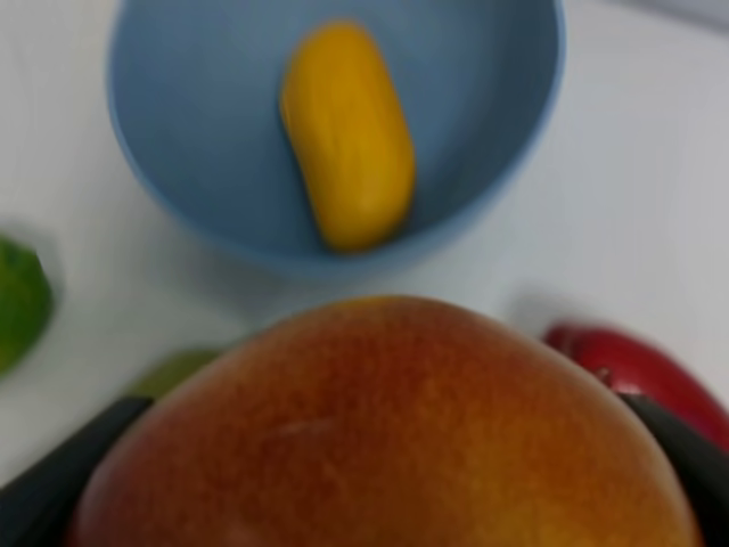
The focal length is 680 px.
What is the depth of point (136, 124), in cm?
31.2
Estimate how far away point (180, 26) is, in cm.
35.0
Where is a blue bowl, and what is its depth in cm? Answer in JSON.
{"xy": [196, 65], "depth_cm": 35.8}
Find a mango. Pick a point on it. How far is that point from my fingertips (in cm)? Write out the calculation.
Where the fingertips would meet: at (388, 454), depth ≈ 12.0 cm
Mango: at (343, 114), depth ≈ 32.2 cm
Forward = object depth − fingertip depth = 32.2 − 12.0 = 20.2 cm
Right of the fingertips ≈ -1.3 cm
Down from the fingertips ≈ -10.7 cm
Straight-line distance = √(forward² + right² + down²) = √(20.2² + (-1.3)² + (-10.7)²) = 22.9 cm
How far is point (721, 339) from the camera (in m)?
0.33
